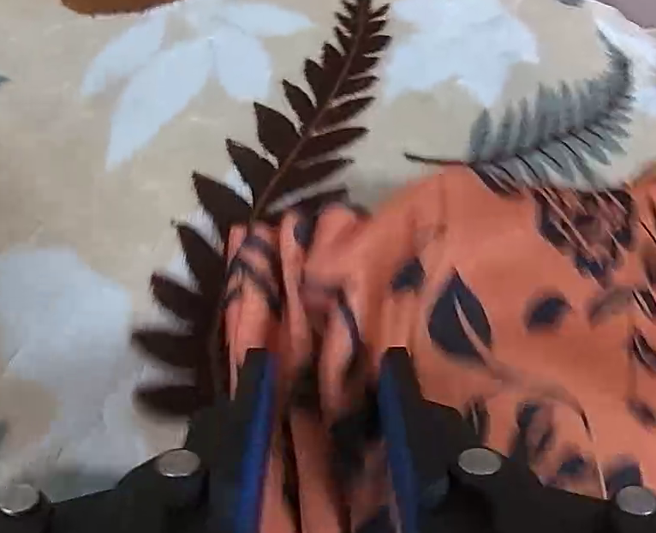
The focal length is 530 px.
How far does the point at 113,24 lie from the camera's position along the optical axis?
0.187 m

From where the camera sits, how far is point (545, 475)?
136mm

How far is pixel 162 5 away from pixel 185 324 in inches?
5.47

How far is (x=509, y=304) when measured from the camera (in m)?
0.155

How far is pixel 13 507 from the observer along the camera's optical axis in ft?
0.213

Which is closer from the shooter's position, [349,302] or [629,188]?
[349,302]

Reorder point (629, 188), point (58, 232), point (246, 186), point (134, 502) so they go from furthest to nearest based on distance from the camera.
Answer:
point (629, 188)
point (246, 186)
point (58, 232)
point (134, 502)

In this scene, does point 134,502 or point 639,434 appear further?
point 639,434

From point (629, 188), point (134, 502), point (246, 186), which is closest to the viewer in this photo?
point (134, 502)

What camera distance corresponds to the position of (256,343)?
0.135 meters

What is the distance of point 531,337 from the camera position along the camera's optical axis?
0.506 feet

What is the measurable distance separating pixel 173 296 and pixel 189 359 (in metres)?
0.021

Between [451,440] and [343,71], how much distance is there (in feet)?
0.594

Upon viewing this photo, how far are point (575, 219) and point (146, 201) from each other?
0.156m

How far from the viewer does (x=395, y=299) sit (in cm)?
13.9

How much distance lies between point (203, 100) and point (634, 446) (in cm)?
20.5

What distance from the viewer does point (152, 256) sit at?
16.4cm

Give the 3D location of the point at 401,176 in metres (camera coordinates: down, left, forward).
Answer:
(-0.037, -0.031, 0.215)

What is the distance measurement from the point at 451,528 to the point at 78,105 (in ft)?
0.581

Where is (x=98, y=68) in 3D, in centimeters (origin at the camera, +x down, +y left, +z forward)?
(-7.5, 8.9, 17.8)

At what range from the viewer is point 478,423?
0.443 ft

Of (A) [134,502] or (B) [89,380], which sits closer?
(A) [134,502]

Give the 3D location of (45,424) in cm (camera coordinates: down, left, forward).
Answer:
(4.7, 8.1, 13.3)
